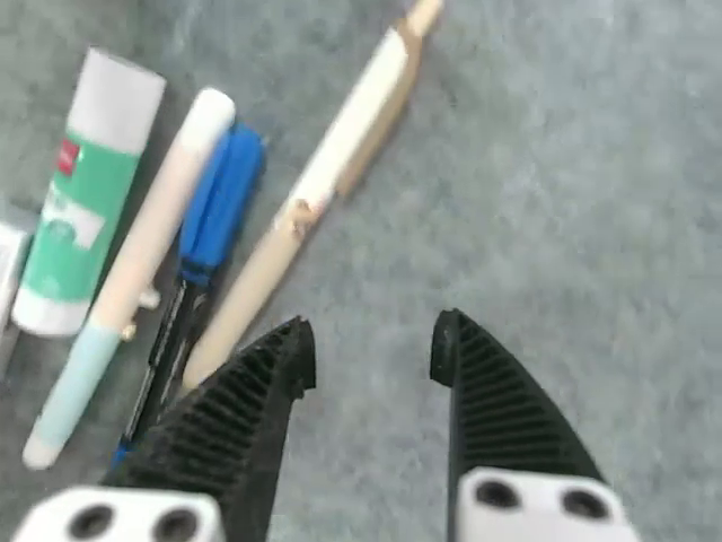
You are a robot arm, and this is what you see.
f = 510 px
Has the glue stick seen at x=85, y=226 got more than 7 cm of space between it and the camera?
yes

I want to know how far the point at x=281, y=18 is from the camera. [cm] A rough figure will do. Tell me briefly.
14 cm or so.

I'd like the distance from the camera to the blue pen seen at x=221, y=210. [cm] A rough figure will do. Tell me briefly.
About 15 cm.

